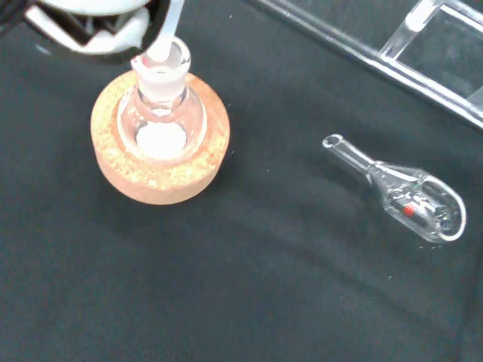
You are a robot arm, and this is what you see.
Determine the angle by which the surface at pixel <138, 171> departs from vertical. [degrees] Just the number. 86
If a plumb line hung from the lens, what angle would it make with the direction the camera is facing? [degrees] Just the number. 24
